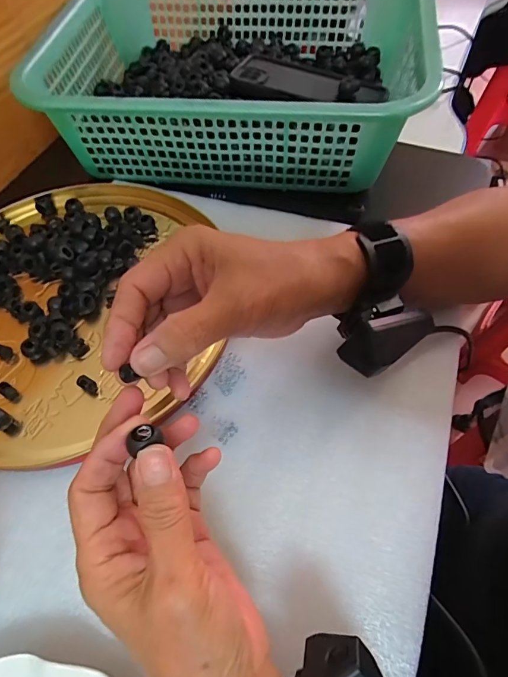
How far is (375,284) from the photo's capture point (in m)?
0.258

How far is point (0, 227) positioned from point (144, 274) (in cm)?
30.1

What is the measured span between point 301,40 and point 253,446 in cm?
52.7

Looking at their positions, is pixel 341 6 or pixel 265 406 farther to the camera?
pixel 341 6

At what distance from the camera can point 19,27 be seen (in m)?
0.446

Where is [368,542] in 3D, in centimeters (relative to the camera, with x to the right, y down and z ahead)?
(7.3, 13.1, 24.0)

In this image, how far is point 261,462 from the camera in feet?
0.887

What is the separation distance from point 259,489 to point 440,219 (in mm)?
224

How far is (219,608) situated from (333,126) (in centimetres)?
36.4

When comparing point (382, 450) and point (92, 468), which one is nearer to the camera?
point (92, 468)

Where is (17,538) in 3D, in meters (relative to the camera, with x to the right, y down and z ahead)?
(-0.160, 0.135, 0.246)

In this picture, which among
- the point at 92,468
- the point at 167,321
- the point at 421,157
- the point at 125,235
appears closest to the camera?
the point at 92,468

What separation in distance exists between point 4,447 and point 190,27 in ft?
1.810

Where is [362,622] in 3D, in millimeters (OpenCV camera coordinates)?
(64, 168, 216)

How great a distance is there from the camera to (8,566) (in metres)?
0.235

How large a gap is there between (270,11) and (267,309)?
0.492 metres

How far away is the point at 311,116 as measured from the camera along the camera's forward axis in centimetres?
34.4

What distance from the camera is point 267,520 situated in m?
0.248

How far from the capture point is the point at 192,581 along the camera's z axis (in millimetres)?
150

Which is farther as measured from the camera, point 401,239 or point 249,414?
point 249,414

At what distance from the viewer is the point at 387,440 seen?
0.280 metres

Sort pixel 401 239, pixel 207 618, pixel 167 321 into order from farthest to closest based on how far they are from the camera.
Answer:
pixel 401 239, pixel 167 321, pixel 207 618

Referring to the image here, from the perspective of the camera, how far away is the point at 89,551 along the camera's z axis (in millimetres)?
163
